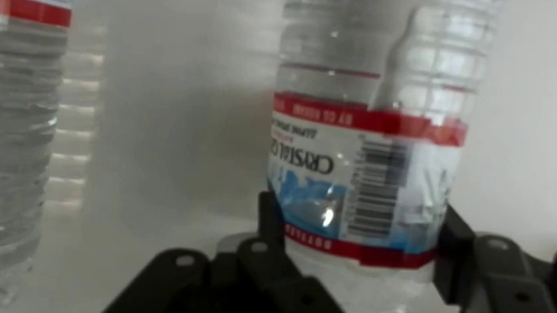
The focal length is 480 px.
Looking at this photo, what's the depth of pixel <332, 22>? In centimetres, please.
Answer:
12.8 centimetres, roughly.
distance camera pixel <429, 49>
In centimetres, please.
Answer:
Close to 12.3 centimetres.
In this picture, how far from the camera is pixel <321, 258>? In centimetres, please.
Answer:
That's 13.8 centimetres.
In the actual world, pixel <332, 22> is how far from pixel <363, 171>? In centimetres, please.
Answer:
My estimate is 4.0 centimetres.
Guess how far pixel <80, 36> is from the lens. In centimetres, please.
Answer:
I'd estimate 17.5 centimetres.
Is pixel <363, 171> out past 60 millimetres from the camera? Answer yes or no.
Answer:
yes
